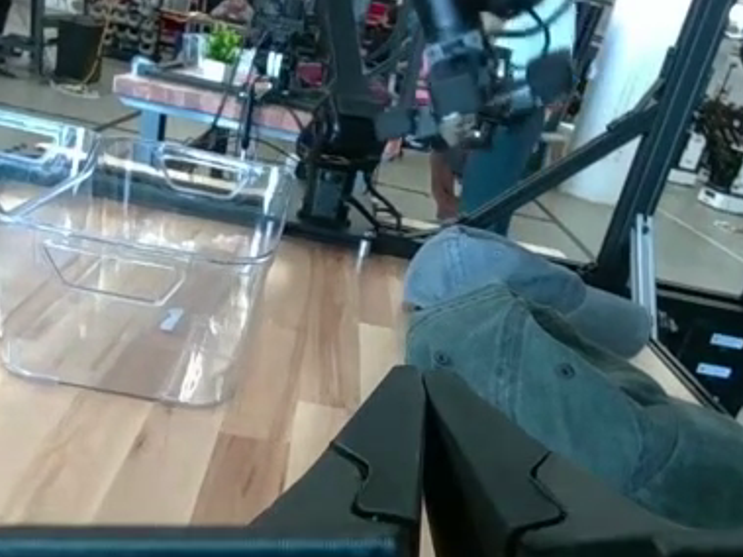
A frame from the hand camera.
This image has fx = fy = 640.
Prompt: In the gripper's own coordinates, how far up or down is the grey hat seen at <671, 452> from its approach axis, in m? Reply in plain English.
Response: In the end effector frame, the vertical misalignment between the approach axis and the grey hat seen at <671, 452> is 0.180 metres down.

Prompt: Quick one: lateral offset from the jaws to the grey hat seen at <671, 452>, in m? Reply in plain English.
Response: Laterally, the grey hat seen at <671, 452> lies away from the gripper tips by 0.181 metres right.

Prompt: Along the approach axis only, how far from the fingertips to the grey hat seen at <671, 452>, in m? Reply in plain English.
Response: Ignoring sideways offset, the grey hat seen at <671, 452> is ahead of the fingertips along the tool axis by 0.251 metres.

